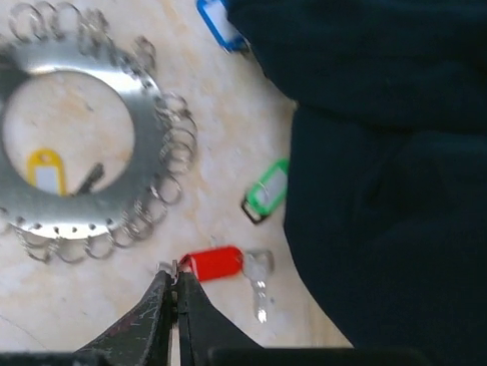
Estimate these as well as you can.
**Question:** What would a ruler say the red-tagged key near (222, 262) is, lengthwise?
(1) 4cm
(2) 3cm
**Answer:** (1)

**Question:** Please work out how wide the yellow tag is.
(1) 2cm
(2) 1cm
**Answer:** (1)

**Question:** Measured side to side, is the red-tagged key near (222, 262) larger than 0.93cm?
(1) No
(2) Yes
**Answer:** (2)

